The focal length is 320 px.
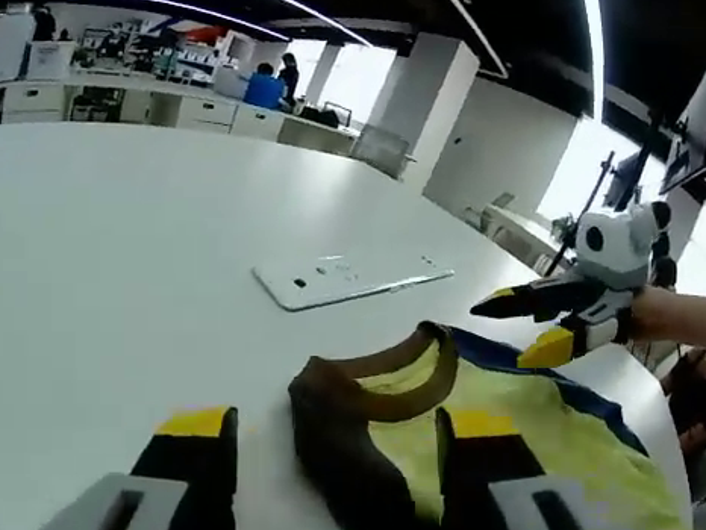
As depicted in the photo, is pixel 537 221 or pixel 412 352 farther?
pixel 537 221

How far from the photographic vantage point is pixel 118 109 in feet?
9.514

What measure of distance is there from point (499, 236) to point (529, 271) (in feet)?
5.839

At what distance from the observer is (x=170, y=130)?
1.860 feet

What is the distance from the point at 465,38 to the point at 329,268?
15.106 feet

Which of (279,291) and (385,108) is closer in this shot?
(279,291)

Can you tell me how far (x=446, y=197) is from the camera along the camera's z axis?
479.6cm

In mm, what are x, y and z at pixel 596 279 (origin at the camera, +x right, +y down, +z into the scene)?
(229, 11, 235)

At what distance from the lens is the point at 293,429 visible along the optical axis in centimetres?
14.6

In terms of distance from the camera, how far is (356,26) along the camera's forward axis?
416.5 centimetres

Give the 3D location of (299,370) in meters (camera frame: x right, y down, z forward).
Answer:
(-0.032, 0.064, 0.184)

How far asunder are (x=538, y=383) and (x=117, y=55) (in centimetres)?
567.4

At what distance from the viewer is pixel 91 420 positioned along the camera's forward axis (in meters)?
0.094

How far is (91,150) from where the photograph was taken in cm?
33.6

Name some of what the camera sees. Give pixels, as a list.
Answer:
- white table [44,268]

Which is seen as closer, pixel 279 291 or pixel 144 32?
pixel 279 291

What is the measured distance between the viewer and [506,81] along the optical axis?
158.66 inches

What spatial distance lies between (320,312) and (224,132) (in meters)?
2.025
